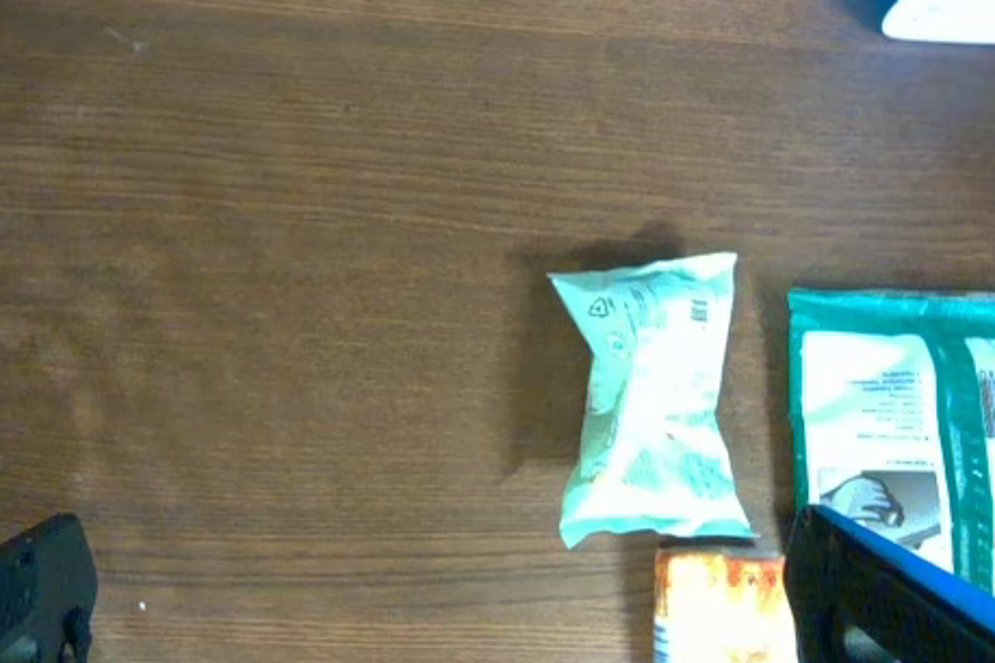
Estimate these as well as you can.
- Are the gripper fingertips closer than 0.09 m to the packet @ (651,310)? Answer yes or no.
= No
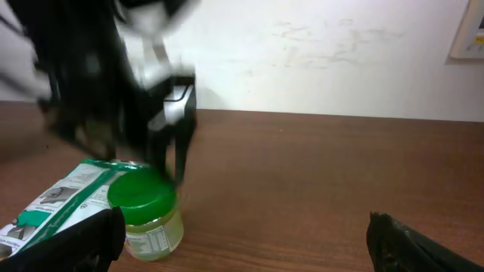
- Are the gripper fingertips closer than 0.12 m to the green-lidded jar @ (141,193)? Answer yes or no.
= No
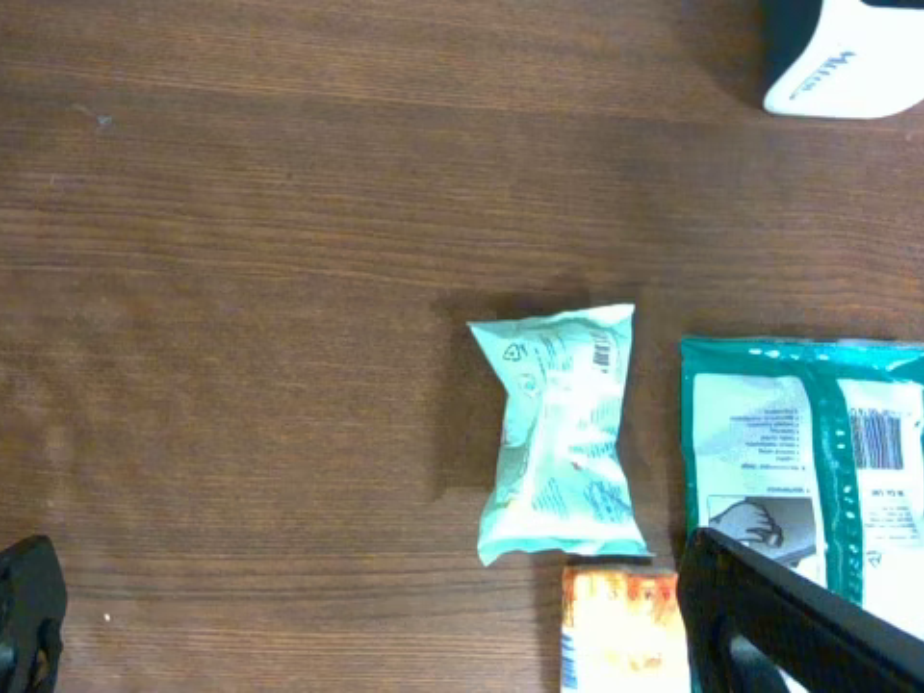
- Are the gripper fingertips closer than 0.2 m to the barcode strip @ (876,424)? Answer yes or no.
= No
